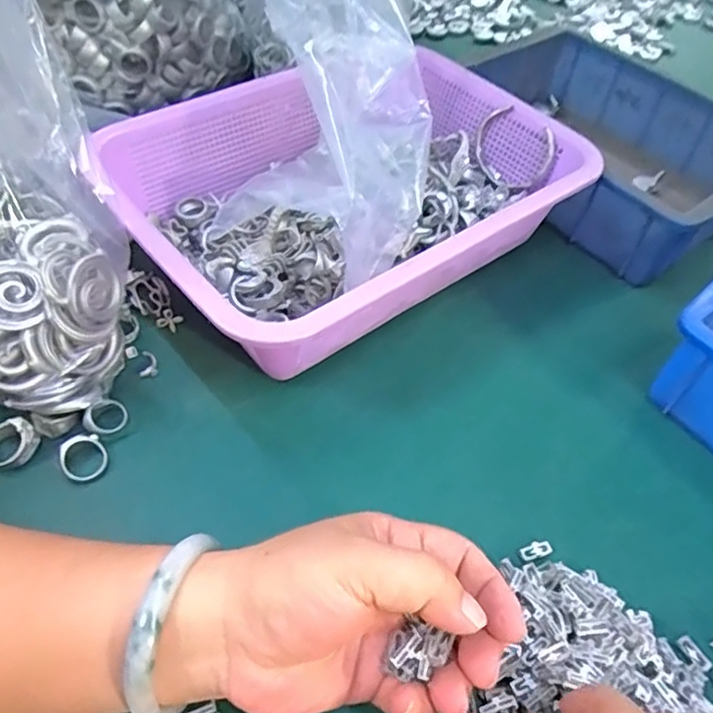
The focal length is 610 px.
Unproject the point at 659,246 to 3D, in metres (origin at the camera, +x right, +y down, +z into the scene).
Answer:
(0.213, -0.078, 0.428)

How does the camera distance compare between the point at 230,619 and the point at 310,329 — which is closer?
the point at 230,619

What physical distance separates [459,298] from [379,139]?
0.132m

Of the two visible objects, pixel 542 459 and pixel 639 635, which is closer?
pixel 639 635

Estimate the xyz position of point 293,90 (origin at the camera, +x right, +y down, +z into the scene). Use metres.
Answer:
(-0.047, -0.200, 0.456)

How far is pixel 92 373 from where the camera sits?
0.342m

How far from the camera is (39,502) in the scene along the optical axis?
322mm

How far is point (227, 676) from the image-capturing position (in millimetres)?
217

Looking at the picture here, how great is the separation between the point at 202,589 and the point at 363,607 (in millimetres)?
59

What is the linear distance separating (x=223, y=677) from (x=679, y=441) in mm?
298

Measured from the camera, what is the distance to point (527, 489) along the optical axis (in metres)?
0.347

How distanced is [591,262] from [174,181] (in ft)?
1.048

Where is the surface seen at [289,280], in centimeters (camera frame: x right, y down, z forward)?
(-4.4, -5.0, 40.1)

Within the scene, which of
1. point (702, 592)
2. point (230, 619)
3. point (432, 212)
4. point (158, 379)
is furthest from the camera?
point (432, 212)

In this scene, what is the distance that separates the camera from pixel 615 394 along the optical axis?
39.4 cm

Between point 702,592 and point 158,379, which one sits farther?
point 158,379

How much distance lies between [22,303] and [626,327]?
0.382 m

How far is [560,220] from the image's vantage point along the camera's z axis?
476 mm

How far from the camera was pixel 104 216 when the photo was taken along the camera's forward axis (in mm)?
334

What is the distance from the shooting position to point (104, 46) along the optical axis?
471 mm

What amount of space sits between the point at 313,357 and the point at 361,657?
6.72 inches

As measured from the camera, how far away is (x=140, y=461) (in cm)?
34.0

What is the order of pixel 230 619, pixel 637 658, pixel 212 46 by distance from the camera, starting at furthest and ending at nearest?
1. pixel 212 46
2. pixel 637 658
3. pixel 230 619
